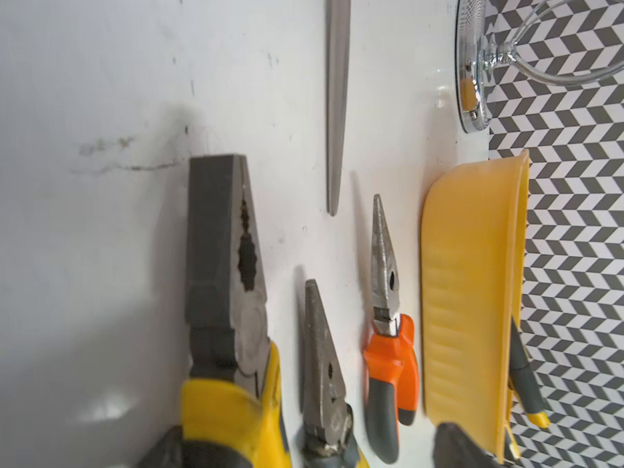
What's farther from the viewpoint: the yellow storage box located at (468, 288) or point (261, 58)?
the yellow storage box located at (468, 288)
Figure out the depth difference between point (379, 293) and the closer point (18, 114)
129 mm
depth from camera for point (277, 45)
125 mm
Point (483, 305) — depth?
264 mm
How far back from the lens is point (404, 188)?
249 mm
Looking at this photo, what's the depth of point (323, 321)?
147 mm
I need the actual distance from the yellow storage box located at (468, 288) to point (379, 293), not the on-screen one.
112 mm
